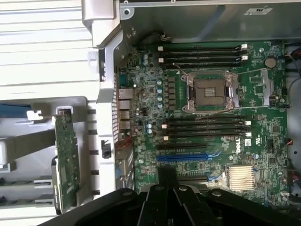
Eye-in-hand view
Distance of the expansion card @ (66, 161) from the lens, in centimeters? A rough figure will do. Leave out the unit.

32

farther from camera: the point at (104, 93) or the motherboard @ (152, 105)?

motherboard @ (152, 105)

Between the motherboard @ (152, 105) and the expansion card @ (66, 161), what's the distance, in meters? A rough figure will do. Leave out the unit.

0.17

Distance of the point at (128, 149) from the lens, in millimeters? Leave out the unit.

304

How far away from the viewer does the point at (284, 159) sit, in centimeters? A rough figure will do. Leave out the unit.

35

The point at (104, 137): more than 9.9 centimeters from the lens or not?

Yes

